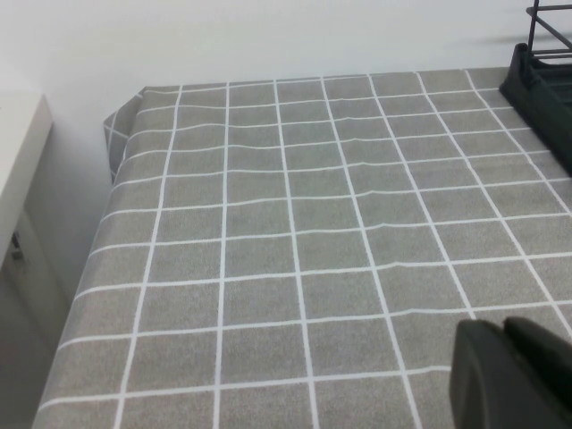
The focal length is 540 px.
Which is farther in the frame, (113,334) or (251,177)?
(251,177)

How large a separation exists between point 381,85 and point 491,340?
0.473 meters

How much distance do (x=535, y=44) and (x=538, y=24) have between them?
1.8 cm

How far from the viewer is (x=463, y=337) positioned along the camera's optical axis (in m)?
0.105

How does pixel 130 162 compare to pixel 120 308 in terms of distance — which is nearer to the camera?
pixel 120 308

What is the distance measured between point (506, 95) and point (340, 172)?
197mm

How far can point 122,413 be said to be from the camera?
27.4 cm

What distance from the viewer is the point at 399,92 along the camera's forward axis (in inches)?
20.73

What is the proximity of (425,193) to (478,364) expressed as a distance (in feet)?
1.068

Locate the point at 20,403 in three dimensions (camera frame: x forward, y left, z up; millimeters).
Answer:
(657, 317, -220)

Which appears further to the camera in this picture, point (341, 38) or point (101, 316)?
point (341, 38)

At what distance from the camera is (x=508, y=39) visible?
0.538 m

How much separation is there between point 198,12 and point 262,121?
12.3 centimetres

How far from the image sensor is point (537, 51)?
1.665 feet

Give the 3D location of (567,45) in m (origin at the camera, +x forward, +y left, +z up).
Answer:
(0.469, -0.246, 0.153)

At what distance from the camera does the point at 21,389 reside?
25.40 inches

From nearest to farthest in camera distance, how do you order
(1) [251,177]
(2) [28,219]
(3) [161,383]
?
(3) [161,383], (1) [251,177], (2) [28,219]

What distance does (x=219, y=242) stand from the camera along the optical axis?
0.373 metres

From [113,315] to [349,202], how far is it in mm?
183

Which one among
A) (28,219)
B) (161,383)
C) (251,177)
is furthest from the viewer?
(28,219)

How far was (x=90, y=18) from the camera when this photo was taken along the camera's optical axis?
514mm

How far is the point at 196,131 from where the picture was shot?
1.601 feet

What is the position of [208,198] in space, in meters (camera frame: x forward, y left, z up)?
(0.412, 0.057, 0.017)
